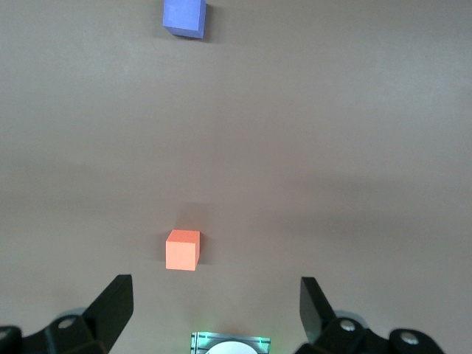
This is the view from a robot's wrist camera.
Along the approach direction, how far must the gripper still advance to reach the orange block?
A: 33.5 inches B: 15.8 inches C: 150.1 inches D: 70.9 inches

B

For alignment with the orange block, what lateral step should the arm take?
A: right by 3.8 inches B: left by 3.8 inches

B

